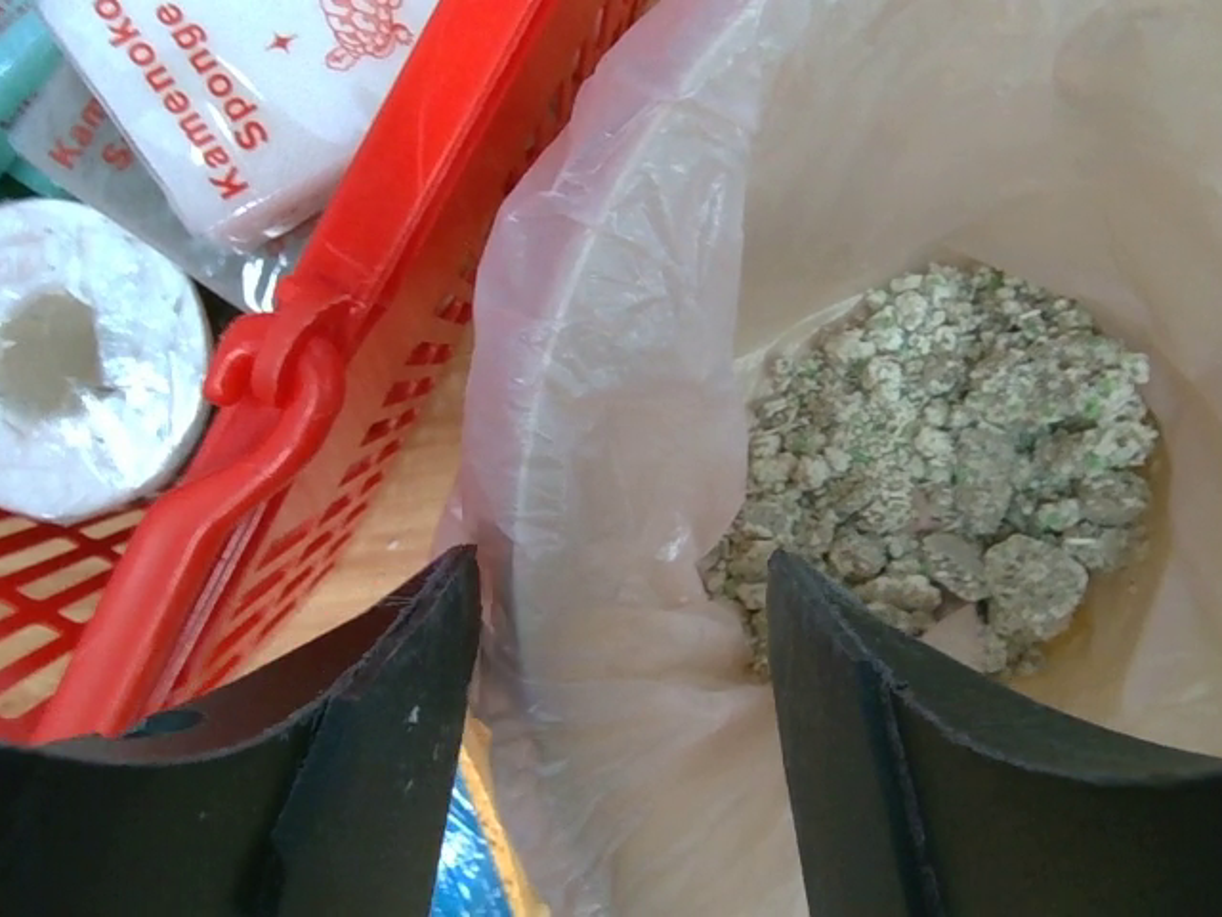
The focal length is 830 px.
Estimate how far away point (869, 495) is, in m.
0.334
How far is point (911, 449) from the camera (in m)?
0.333
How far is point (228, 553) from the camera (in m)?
0.139
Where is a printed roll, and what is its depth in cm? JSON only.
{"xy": [50, 333], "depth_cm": 25.4}
